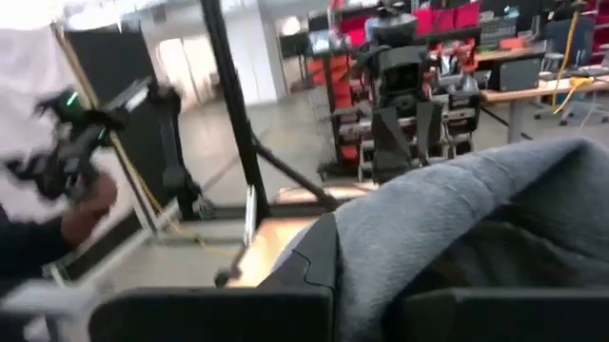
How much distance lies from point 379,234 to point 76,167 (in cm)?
62.7

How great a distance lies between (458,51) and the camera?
2.04 meters

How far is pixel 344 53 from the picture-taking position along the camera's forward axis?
100.48 inches

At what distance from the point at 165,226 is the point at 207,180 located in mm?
762

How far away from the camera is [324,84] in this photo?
110.61 inches

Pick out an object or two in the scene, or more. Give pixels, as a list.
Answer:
- cloth (429, 248)

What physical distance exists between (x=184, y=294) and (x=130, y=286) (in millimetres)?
2538

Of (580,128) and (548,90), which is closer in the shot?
(548,90)

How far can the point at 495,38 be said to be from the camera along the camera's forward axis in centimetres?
409.9

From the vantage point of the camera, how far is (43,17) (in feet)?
6.71

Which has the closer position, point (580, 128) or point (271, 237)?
point (271, 237)

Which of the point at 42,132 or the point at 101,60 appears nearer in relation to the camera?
the point at 42,132

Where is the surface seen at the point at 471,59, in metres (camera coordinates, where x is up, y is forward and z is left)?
(0.790, 2.101, -1.154)

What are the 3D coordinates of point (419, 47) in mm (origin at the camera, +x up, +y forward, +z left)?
(159, 384, -144)

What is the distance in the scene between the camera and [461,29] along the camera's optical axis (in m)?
1.99

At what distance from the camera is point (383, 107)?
1.305ft

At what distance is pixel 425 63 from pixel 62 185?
62.8 centimetres

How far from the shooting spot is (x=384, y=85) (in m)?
0.40
